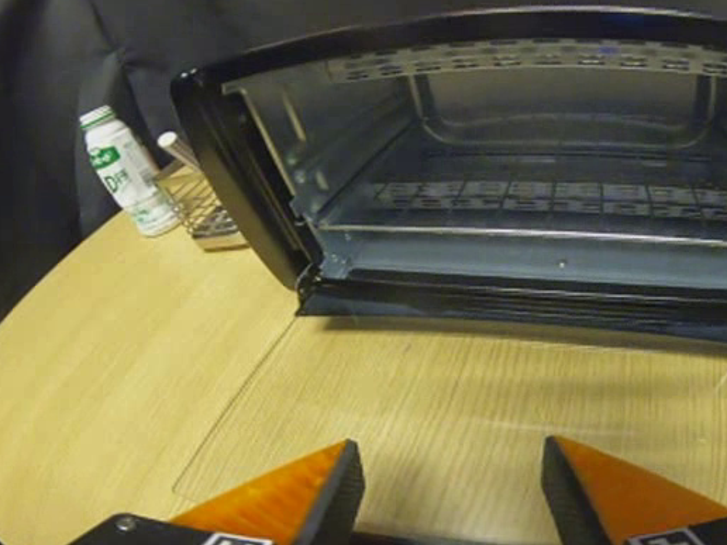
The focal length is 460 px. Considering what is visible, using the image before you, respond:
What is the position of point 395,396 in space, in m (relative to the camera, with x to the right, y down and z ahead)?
(0.015, 0.073, 0.230)

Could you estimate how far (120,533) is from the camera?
0.076 metres

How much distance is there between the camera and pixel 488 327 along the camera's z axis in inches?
9.69

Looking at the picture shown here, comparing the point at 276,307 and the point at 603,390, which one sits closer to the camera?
the point at 603,390

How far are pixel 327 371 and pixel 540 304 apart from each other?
0.126m

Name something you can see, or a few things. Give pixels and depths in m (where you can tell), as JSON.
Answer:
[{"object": "black toaster oven", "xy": [582, 176]}, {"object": "small wire basket", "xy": [202, 207]}, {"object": "green label", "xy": [121, 169], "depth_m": 0.486}, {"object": "wooden table", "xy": [103, 387], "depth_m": 0.319}]

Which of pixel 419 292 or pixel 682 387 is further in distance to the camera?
pixel 419 292

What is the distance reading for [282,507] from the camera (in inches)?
4.06

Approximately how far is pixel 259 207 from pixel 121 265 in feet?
1.124

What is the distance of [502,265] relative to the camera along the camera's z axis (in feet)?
0.816

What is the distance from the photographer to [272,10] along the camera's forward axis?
0.688 m

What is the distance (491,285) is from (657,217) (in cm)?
11.8

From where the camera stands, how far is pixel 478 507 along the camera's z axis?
0.165 meters

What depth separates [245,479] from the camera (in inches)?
8.42

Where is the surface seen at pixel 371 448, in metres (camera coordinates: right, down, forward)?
(0.001, 0.097, 0.208)

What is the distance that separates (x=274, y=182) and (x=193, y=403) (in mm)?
164

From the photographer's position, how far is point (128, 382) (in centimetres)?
31.4

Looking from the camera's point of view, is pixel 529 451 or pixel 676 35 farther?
pixel 529 451
